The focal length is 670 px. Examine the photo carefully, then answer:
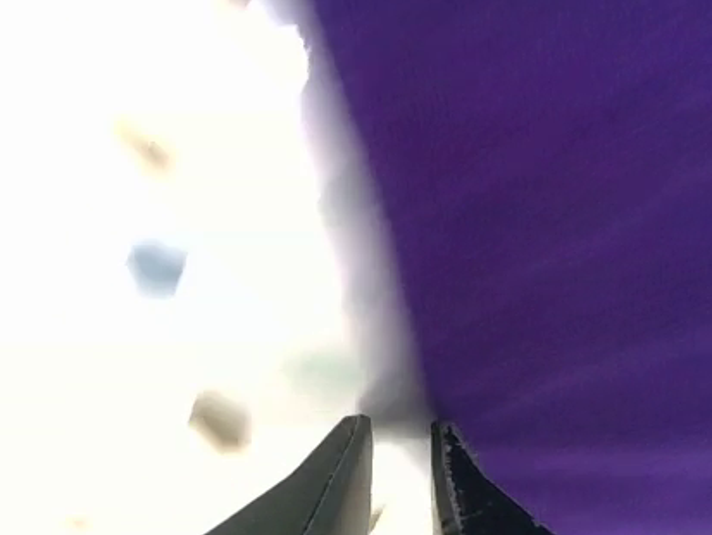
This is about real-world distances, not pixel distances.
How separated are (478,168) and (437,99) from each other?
1.4 centimetres

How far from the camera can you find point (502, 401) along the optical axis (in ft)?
0.47

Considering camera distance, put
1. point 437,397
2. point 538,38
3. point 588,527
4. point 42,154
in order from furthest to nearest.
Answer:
point 588,527
point 437,397
point 42,154
point 538,38

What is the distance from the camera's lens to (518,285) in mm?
126

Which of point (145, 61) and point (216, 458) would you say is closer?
point (145, 61)

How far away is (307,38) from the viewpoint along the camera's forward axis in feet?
0.35

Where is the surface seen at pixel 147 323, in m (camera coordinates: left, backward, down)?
(0.042, -0.143, 0.012)

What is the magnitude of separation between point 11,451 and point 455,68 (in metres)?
0.14

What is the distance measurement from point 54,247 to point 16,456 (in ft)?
0.22

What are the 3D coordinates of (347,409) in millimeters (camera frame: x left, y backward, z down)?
(2, -152, 32)

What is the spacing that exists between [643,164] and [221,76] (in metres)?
0.07

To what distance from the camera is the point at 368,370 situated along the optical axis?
0.14m

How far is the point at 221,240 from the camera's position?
13.0 cm

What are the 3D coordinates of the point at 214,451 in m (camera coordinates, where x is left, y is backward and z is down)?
(0.034, -0.164, 0.045)

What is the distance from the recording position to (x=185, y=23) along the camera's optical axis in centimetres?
10.8

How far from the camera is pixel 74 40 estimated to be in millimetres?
111

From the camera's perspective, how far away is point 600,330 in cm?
12.9

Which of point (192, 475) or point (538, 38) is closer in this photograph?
point (538, 38)

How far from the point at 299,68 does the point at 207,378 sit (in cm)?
7.3

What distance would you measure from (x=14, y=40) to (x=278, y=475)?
108mm

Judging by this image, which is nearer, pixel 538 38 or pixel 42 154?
pixel 538 38

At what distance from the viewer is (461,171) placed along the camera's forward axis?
11.4cm

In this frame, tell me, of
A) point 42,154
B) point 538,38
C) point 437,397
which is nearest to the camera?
point 538,38
